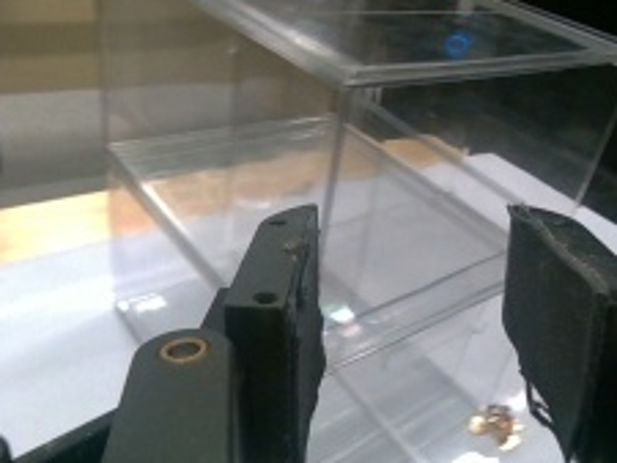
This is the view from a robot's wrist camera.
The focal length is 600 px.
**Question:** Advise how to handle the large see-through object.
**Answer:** grip gently, avoid scratching or cracking it

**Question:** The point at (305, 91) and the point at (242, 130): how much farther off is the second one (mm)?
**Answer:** 36

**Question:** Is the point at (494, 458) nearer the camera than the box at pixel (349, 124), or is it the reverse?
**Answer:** box at pixel (349, 124)

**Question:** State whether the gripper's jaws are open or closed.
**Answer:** open

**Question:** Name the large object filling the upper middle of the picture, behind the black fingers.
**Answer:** a clear plastic box

